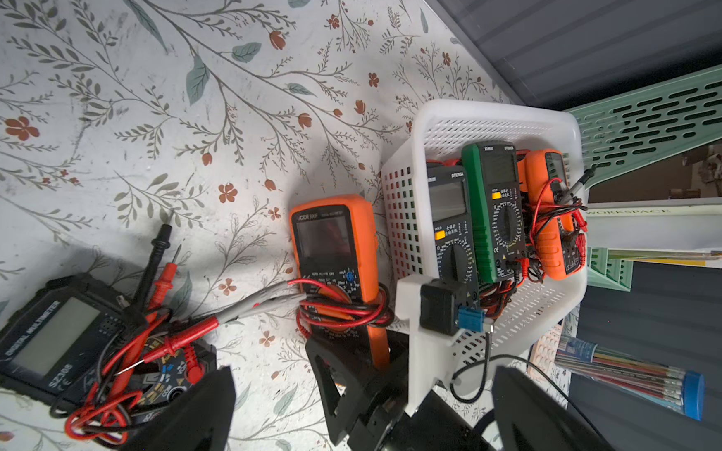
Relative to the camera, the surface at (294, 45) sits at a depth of 11.1 in.
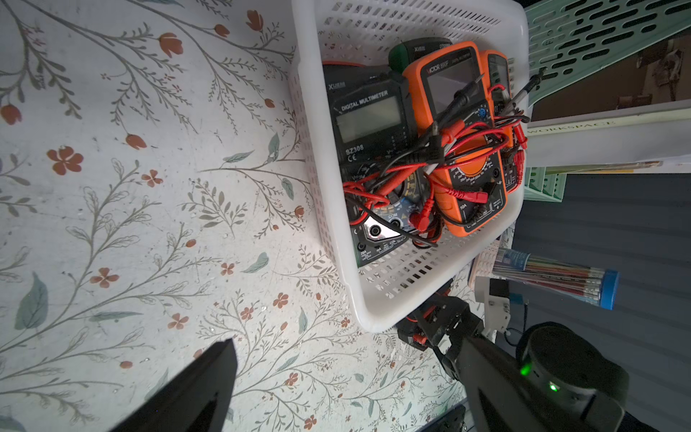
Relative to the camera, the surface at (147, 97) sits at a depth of 7.1 in.
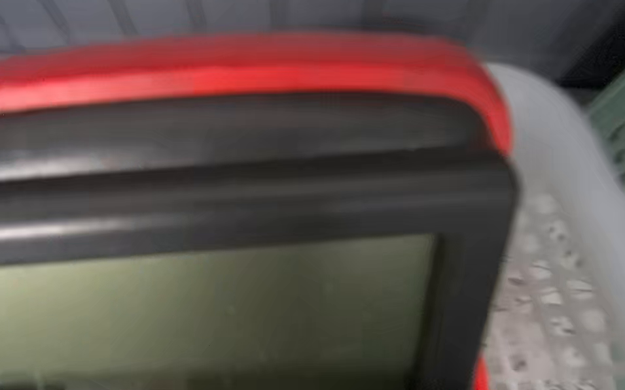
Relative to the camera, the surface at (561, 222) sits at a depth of 6.9 in.
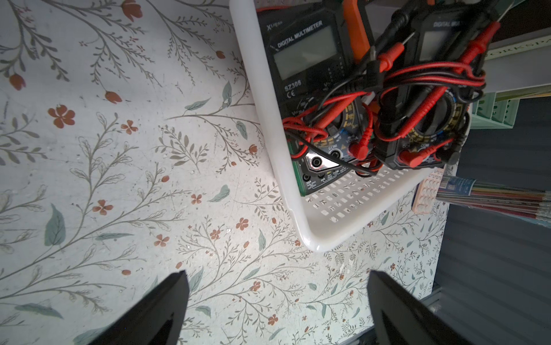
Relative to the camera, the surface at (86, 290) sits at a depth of 7.3 in.
